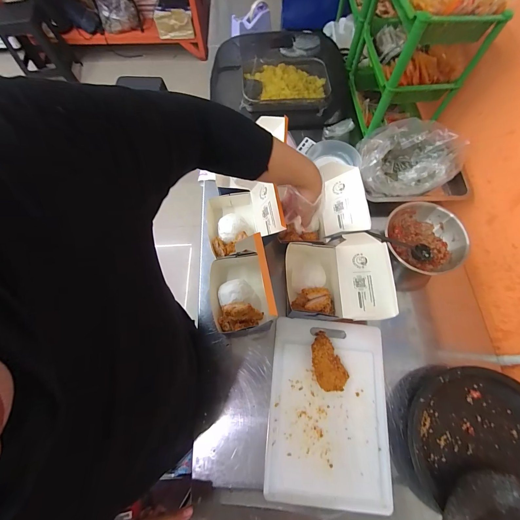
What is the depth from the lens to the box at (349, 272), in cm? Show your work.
Edges: (286, 277), (394, 277)
True size across the line of sight ≈ 26.0 cm
Apparent size = 394 − 286 = 108 px
Focal length ≈ 260 px
Depth = focal length × true size ÷ apparent size = 260 × 26.0 ÷ 108 = 62.6 cm
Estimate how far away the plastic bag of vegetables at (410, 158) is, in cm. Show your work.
Edges: (356, 148), (463, 148)
True size across the line of sight ≈ 29.8 cm
Apparent size = 463 − 356 = 107 px
Depth = focal length × true size ÷ apparent size = 260 × 29.8 ÷ 107 = 72.4 cm
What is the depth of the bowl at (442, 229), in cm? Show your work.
Edges: (384, 234), (468, 234)
True size across the line of sight ≈ 20.8 cm
Apparent size = 468 − 384 = 84 px
Depth = focal length × true size ÷ apparent size = 260 × 20.8 ÷ 84 = 64.4 cm
